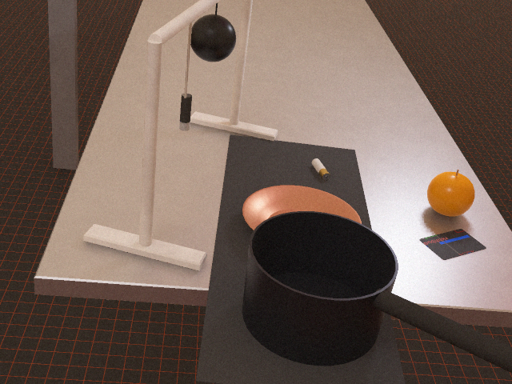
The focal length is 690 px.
The spot at (298, 124) is how far from the camera? (in mm) -> 1300 mm, roughly.
closer one? the pot at (335, 272) / the spot at (209, 174) -> The pot at (335, 272) is nearer.
Tell me how far into the scene the spot at (106, 262) sits, measured from the camera. (in mm) -> Roughly 868 mm.
Which is closer to the camera if you compare the battery at (186, 112) and the spot at (375, 13)? -> Going with the battery at (186, 112).
